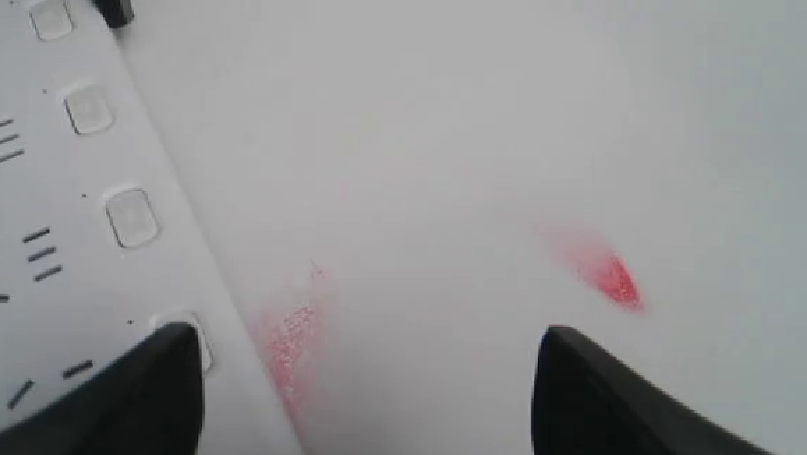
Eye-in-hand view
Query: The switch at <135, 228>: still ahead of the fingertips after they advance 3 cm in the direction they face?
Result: yes
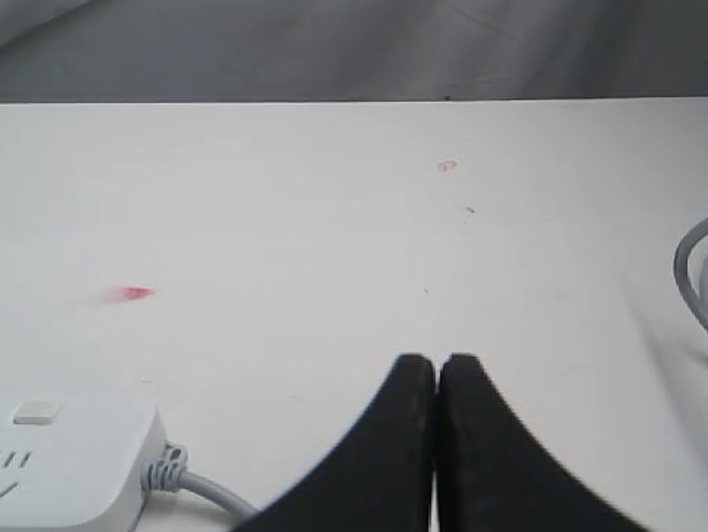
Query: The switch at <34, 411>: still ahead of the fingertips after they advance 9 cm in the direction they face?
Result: yes
